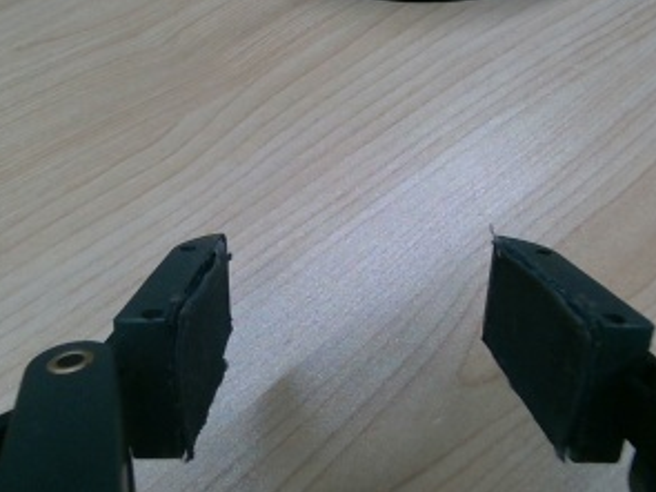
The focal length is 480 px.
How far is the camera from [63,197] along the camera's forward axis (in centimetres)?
16.2

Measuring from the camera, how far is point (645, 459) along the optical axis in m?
0.065

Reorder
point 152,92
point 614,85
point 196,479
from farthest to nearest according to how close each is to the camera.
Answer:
point 152,92
point 614,85
point 196,479

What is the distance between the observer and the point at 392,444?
11.3cm

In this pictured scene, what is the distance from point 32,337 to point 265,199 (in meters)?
0.079

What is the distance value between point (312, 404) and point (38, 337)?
0.081 meters

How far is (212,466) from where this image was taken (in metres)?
0.113

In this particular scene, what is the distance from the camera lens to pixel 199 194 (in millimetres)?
157

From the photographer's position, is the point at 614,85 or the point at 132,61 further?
the point at 132,61

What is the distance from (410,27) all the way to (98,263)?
0.478ft

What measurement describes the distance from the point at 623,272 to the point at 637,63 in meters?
0.087

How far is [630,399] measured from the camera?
0.069m

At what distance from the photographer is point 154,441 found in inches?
2.91

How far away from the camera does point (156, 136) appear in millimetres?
173

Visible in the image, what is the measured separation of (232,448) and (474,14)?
18.0 centimetres

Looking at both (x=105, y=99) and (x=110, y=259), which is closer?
(x=110, y=259)

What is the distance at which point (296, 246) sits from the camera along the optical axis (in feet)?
0.471

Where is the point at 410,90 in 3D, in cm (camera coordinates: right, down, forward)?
(2.9, -5.6, 17.3)

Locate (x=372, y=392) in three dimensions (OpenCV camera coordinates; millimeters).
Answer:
(11, 36, 119)

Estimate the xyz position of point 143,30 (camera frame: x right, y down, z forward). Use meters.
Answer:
(-0.082, -0.095, 0.209)

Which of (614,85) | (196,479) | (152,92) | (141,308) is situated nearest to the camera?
(141,308)

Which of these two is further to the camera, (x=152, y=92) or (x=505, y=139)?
(x=152, y=92)

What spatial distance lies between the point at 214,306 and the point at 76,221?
9.2cm
